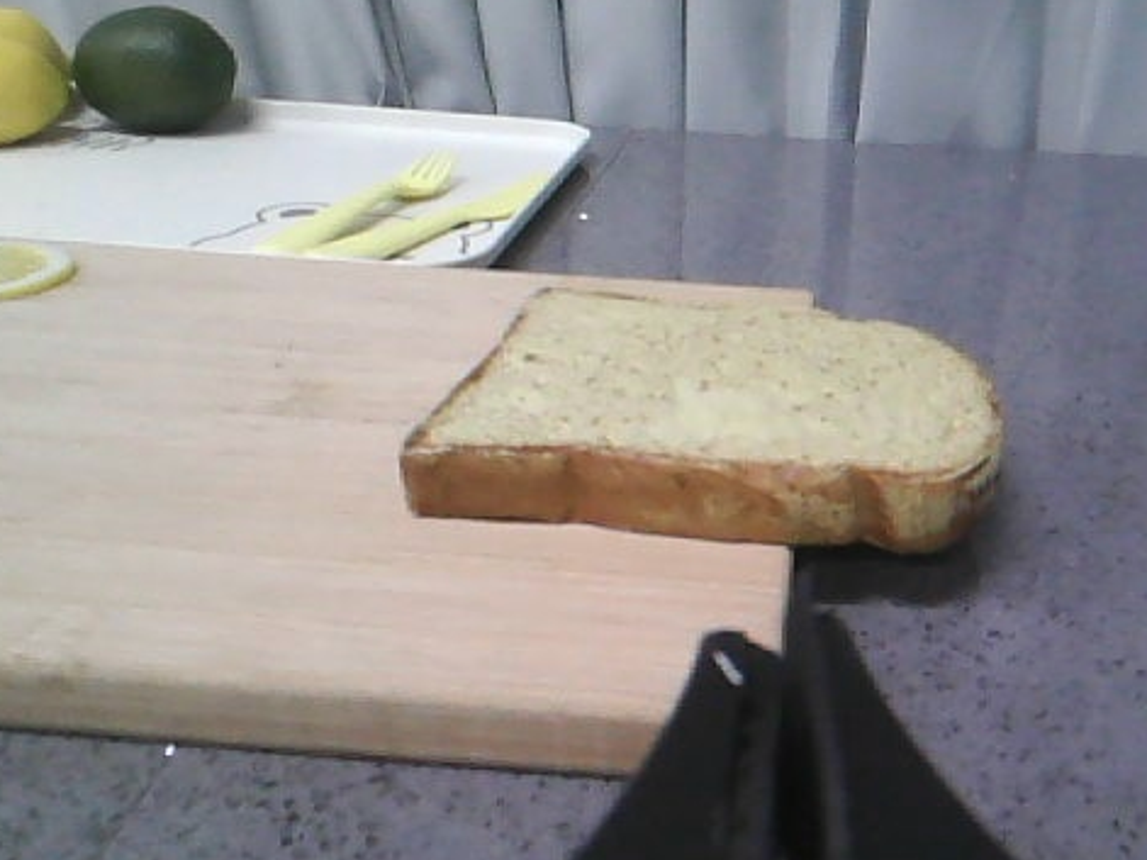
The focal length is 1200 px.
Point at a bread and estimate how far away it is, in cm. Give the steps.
Position in the image: (748, 422)
Edge pixels: (446, 398), (999, 443)
Size in the image = sqrt((999 - 446)**2 + (443 - 398)**2) = 555 px
Physical size ~ 13.8 cm
Distance from the camera = focal length * physical size / size in the image = 1200 * 13.8 / 555 = 29.8 cm
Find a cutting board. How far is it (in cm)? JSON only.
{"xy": [213, 568], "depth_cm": 26.1}
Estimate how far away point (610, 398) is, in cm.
30.5
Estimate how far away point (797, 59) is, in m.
0.740
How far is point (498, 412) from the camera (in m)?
0.294
